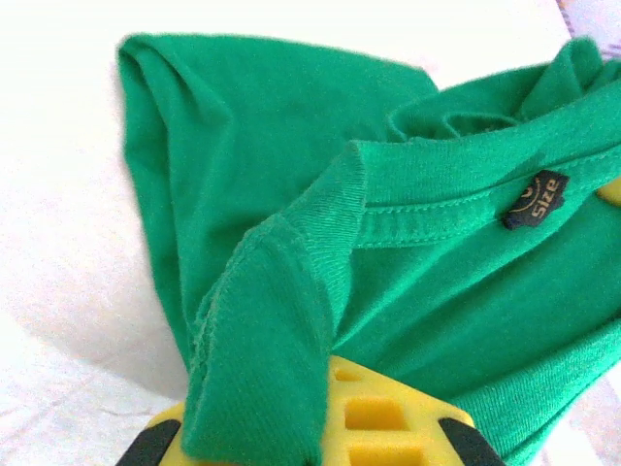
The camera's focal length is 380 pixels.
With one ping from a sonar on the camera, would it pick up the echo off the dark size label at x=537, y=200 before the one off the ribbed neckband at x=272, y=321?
no
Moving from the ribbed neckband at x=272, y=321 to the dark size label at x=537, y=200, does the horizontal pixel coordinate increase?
yes
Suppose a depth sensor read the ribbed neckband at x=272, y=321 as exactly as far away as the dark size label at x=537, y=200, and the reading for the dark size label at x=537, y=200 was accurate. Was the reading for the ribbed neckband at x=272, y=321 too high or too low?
too high
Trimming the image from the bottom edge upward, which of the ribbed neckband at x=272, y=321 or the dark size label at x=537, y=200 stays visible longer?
the dark size label
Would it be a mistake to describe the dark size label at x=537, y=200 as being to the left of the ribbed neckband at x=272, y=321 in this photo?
yes
